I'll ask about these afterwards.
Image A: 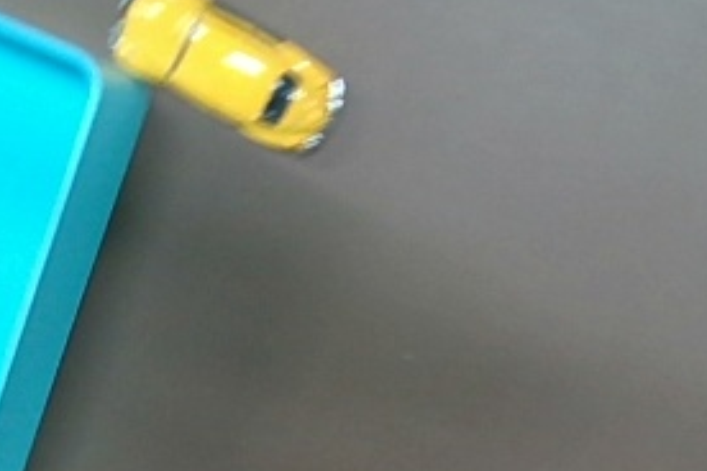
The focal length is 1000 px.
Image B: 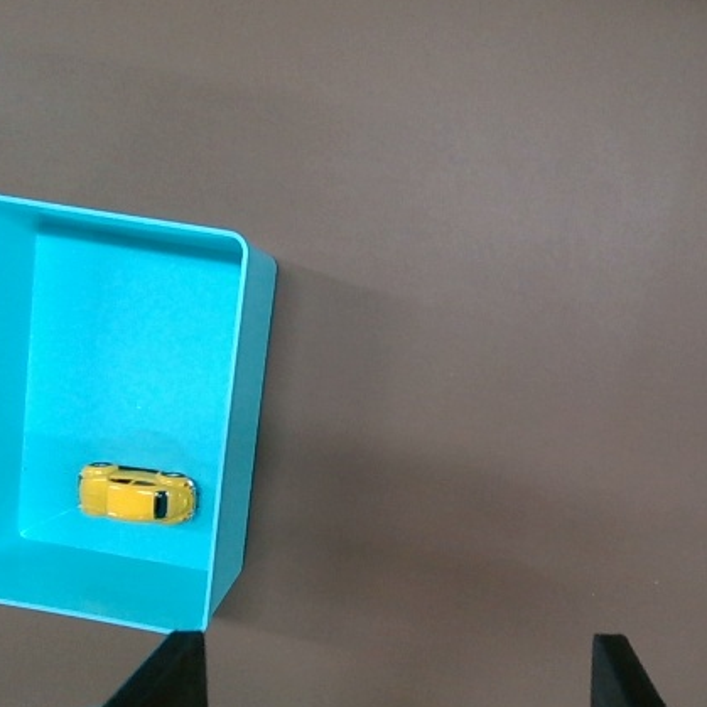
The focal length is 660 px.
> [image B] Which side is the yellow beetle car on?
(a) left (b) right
a
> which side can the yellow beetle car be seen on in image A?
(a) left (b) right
a
